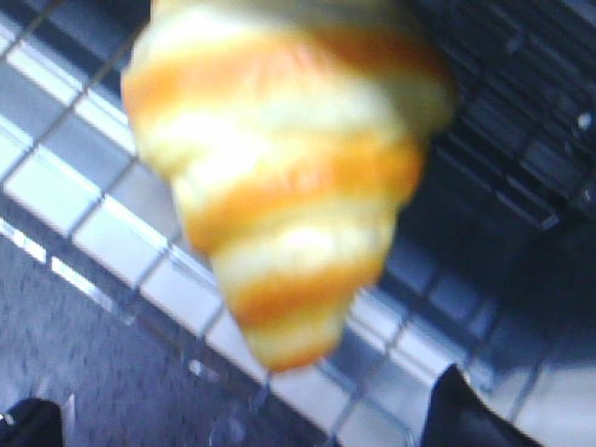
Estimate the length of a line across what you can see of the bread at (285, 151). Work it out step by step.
Actual span ≈ 8.1 cm
Edges: (180, 212), (443, 61)
Span in the image = √((443 − 180)² + (212 − 61)²) = 303 px
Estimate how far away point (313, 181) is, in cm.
14.2
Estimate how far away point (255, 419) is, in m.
0.235
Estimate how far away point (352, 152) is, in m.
0.143
